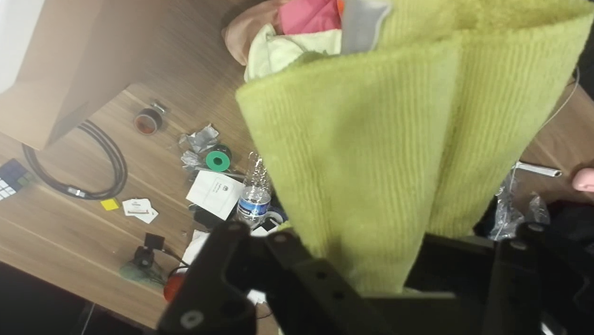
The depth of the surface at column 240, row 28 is 56.9 cm.
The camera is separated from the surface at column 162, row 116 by 68.8 cm.
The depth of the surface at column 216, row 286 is 9.6 cm.
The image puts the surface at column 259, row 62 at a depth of 57.0 cm.
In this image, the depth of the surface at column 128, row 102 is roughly 67.4 cm.
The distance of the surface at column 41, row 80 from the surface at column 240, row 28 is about 29.7 cm.
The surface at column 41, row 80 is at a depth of 38.1 cm.
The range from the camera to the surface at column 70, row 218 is 83.8 cm.
